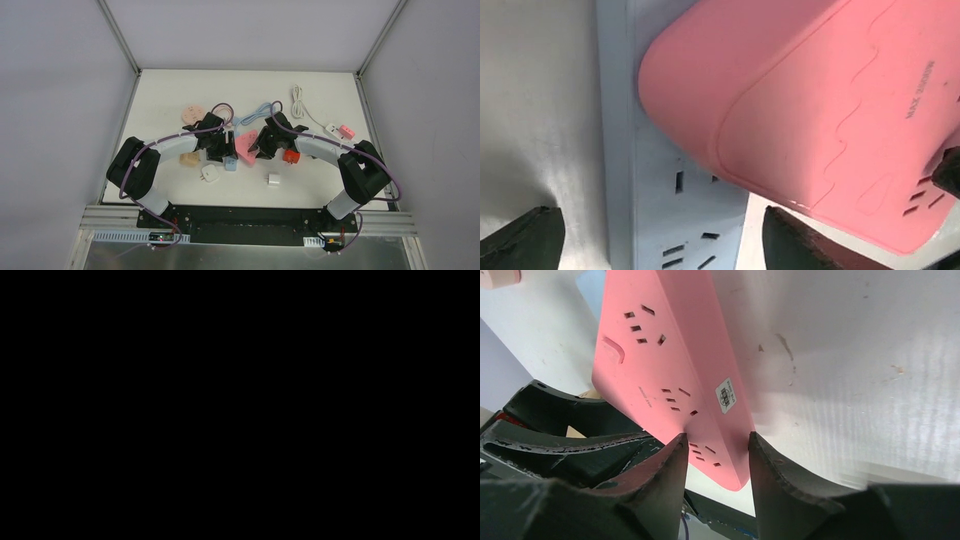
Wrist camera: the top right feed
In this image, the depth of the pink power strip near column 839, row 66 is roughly 8.6 cm.
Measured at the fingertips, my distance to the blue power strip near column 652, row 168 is 3.5 cm.
